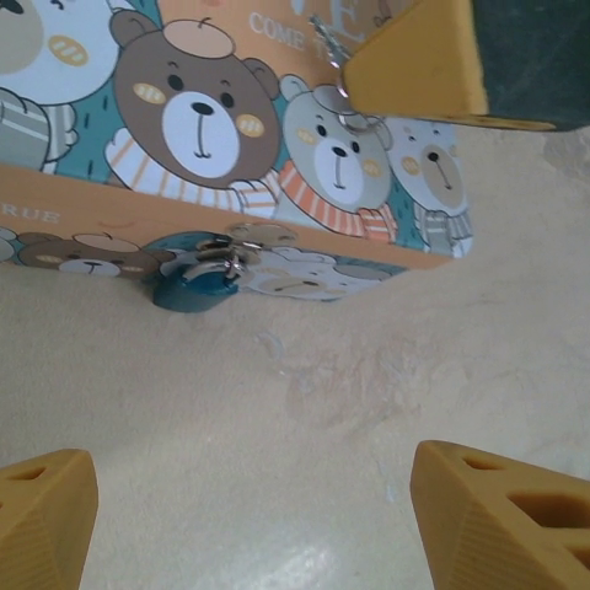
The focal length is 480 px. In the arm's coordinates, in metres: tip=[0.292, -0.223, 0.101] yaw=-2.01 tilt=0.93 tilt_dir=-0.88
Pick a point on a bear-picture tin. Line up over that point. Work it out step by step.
Bear-picture tin: pixel (191, 123)
Going straight down, the gripper lands at: (124, 468)
Offset right in the image ≈ -0.011 m, after correcting for the viewing angle (in raw pixels, the point is right of the landing spot)
Offset up in the image ≈ 0.085 m
Image right, in the arm's axes = (cos(yaw), sin(yaw)) = (cos(-2.01), sin(-2.01)) = (-0.425, -0.905)
Image up, in the arm's axes = (-sin(yaw), cos(yaw)) = (0.905, -0.425)
Move = offset right × image right + offset up × image up = -0.011 × (-0.425, -0.905) + 0.085 × (0.905, -0.425) = (0.082, -0.026) m
Goal = tip + move = (0.292, -0.223) + (0.082, -0.026) = (0.374, -0.249) m
Length of the move = √(0.082² + (-0.026)²) = 0.086 m
Already lined up (within 0.02 m)? 0.086 ≥ 0.02, so no
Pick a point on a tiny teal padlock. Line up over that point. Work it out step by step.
Tiny teal padlock: pixel (192, 287)
Going straight down, the gripper lands at: (124, 468)
Offset right in the image ≈ 0.011 m
Offset up in the image ≈ 0.061 m
Image right, in the arm's axes = (cos(yaw), sin(yaw)) = (cos(-2.01), sin(-2.01)) = (-0.425, -0.905)
Image up, in the arm's axes = (-sin(yaw), cos(yaw)) = (0.905, -0.425)
Move = offset right × image right + offset up × image up = 0.011 × (-0.425, -0.905) + 0.061 × (0.905, -0.425) = (0.051, -0.036) m
Goal = tip + move = (0.292, -0.223) + (0.051, -0.036) = (0.343, -0.259) m
Length of the move = √(0.051² + (-0.036)²) = 0.062 m
Already lined up (within 0.02 m)? 0.062 ≥ 0.02, so no
